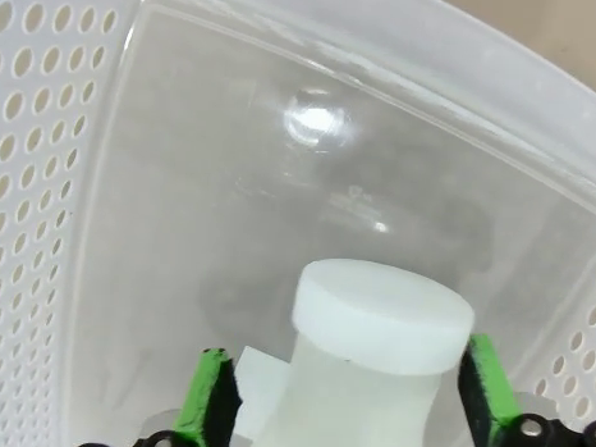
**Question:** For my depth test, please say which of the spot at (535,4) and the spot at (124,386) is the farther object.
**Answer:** Farther: the spot at (124,386)

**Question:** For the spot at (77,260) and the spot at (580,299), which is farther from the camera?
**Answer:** The spot at (77,260), it's more distant.

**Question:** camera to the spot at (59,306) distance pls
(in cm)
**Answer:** Its depth is about 18 centimeters.

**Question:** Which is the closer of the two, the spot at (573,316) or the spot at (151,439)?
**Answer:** The spot at (151,439) is in front.

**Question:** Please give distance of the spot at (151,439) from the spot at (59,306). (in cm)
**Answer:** Just about 11 centimeters.

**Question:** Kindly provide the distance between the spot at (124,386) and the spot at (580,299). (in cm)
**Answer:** Around 20 centimeters, point to point.

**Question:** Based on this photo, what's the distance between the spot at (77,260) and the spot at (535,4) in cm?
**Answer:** About 19 centimeters, straight-line.

